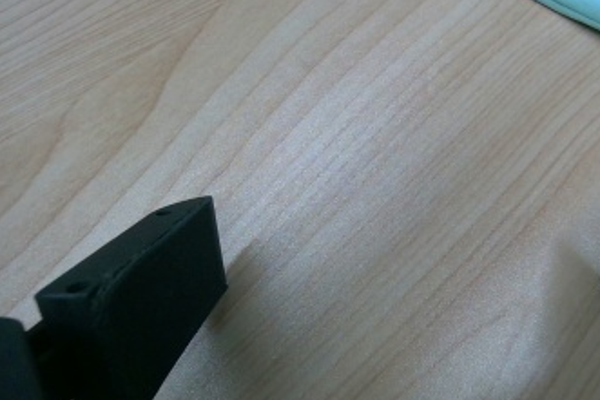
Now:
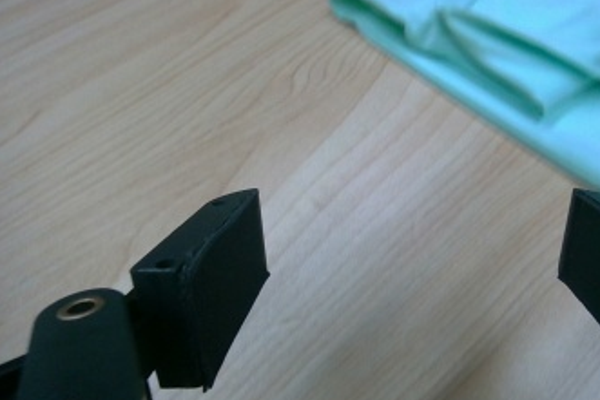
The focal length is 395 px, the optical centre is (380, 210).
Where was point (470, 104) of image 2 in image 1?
out of view
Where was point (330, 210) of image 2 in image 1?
[322, 71]
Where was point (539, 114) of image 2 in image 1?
out of view
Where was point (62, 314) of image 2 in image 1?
on the gripper
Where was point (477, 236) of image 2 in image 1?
[504, 92]
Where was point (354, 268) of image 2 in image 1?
[357, 133]
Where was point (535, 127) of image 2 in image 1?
out of view
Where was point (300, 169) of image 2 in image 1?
[279, 27]
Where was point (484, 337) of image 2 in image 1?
[524, 201]
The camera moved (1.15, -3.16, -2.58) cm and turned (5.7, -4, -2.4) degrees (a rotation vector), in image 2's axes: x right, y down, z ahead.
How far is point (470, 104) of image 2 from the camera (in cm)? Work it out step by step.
Same point in image 1: out of view, so can't triangulate
Estimated depth ≈ 17.8 cm
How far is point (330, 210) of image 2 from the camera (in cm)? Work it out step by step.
Same point in image 1: (322, 71)
Lens distortion: small
Corrected for the turn = (322, 71) rotated by (-5.7, 4, 2.4) degrees = (356, 113)
Parallax in y = 113 - 210 = -97 px
Pixels from centre = 113 - 210 = -97 px
Depth = (focal length × move down - pixels from centre × move ahead) / parallax = (395 × (-3.16) - (-97) × (-2.58)) / (-97) = (-1248.2 - 250.26) / (-97) = -1498.46 / (-97) = 15.4 cm
